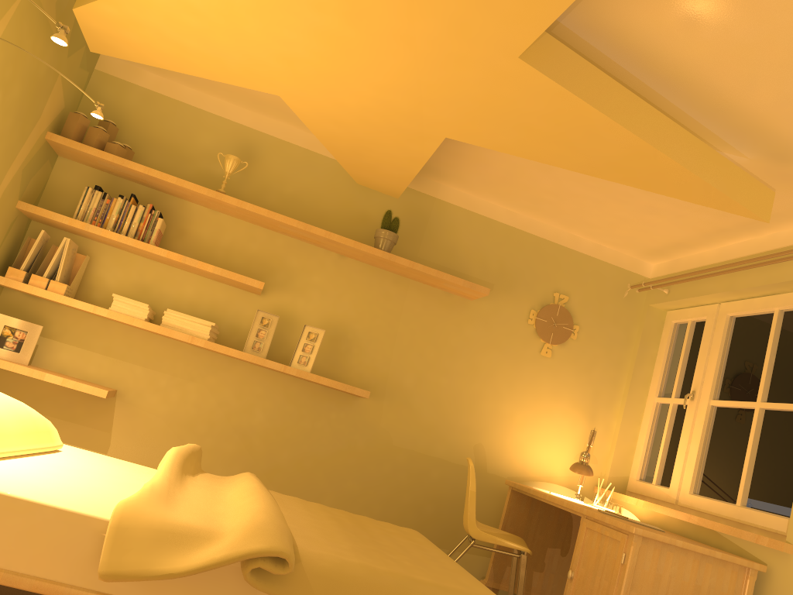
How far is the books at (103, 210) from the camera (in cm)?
380.3
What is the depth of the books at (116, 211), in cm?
381.7
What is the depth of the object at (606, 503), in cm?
412.5
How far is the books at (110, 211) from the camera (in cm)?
381.8
